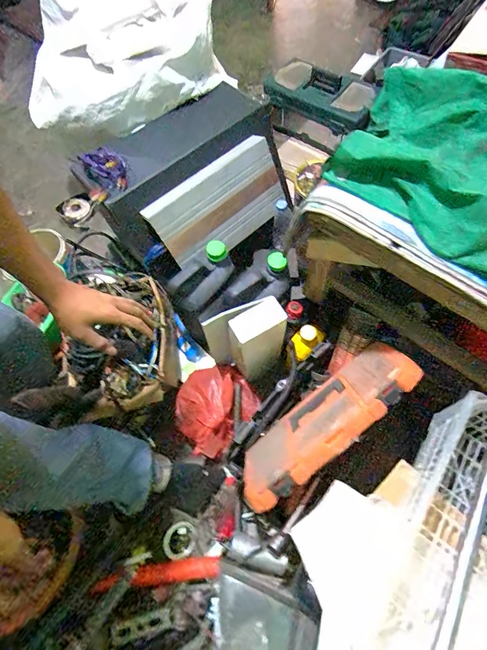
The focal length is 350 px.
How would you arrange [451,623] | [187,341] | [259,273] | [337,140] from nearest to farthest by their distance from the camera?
1. [451,623]
2. [259,273]
3. [187,341]
4. [337,140]

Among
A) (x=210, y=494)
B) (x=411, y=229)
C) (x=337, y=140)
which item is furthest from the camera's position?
(x=337, y=140)

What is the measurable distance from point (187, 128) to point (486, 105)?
796mm

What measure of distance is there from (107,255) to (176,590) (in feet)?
3.043

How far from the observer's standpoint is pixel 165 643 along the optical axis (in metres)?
0.804

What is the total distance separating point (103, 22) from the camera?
0.834 meters

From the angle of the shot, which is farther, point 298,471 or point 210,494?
point 210,494

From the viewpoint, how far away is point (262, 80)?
1.354 metres

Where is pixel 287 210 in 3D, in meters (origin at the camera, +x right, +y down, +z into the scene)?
(0.132, -0.345, 0.990)

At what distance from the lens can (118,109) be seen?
2.806 ft

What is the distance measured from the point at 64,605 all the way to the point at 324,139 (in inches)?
59.71

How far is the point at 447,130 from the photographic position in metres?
0.465

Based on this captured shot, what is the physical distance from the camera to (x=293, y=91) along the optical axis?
1.245 m

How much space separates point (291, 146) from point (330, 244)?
3.264ft

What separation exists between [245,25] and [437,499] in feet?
5.504

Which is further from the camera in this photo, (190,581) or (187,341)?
(187,341)

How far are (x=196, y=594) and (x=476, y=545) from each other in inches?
22.56

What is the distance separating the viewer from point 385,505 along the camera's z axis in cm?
68.5

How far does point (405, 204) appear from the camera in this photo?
0.488m

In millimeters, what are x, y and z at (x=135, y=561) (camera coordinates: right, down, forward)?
(-235, 513, 884)

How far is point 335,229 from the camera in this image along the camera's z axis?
0.544 metres

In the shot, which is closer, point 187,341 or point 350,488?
point 350,488

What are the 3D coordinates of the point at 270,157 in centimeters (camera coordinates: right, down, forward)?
(8.0, -50.2, 96.7)
